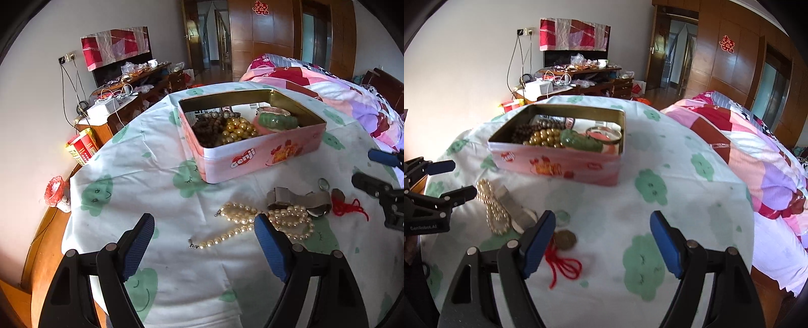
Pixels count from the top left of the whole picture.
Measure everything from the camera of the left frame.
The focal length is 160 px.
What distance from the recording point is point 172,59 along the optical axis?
200.5cm

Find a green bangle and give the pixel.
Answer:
[277, 121]

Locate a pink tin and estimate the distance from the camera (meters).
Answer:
[254, 158], 0.160 meters

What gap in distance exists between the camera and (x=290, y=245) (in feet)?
0.23

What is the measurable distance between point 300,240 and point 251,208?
5.9 cm

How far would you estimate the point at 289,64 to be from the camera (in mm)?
903

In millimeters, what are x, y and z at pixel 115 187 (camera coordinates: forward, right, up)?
(158, -101, -16)

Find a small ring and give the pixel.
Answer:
(323, 183)

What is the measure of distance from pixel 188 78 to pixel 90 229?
278.1 cm

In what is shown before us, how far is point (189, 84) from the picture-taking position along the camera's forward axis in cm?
230.4

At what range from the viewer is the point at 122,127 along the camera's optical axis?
1023 mm

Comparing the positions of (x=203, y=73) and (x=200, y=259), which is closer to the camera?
(x=200, y=259)

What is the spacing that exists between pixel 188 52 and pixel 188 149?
3.21 m

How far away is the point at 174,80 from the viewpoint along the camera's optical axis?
5.184 feet

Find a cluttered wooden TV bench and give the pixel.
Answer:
(134, 83)

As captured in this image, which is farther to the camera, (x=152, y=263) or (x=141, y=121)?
(x=141, y=121)

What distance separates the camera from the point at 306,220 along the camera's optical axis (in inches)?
4.87

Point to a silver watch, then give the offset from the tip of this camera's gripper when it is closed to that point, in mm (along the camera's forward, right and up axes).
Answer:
(301, 199), offset (1, 98, 10)

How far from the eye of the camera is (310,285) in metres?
0.08

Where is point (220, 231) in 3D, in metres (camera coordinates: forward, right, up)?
(0.131, 0.015, -0.051)

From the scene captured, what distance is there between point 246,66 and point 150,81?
1997mm

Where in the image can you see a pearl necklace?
[250, 221]

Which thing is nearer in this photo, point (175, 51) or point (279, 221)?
point (279, 221)
